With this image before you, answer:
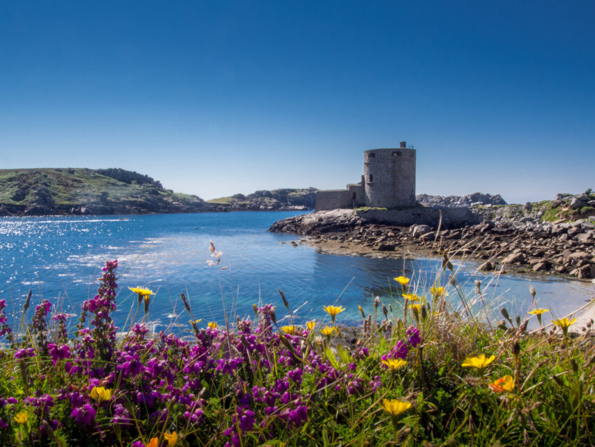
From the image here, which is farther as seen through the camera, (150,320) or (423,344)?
(150,320)

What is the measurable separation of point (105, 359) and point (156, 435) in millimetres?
800

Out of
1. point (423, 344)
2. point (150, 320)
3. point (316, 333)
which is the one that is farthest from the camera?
point (150, 320)

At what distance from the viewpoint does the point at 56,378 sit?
88.4 inches

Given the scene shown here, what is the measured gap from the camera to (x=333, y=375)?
87.4 inches

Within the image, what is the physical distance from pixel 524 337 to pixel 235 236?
41.7 metres

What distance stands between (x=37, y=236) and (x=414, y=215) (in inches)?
1832

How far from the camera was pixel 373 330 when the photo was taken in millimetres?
3516

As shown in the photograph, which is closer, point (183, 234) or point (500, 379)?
point (500, 379)

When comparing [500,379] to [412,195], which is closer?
[500,379]

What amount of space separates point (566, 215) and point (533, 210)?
560 cm

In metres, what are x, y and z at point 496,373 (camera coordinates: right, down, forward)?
(1.37, 1.03, 2.41)

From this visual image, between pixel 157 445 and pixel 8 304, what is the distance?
15116 mm

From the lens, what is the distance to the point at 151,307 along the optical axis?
12.5m

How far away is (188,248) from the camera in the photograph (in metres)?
31.9

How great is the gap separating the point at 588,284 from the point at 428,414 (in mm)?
16594

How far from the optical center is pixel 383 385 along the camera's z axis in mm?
2261

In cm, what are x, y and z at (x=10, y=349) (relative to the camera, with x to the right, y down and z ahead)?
(-250, 110, 306)

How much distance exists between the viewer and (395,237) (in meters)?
30.2

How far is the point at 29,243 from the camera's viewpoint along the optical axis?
37.0 m

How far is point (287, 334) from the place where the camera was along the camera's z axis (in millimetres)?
2809

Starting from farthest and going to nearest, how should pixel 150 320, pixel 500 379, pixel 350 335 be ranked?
pixel 150 320, pixel 350 335, pixel 500 379

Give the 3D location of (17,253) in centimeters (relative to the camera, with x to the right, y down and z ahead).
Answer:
(-2337, 248, 2939)
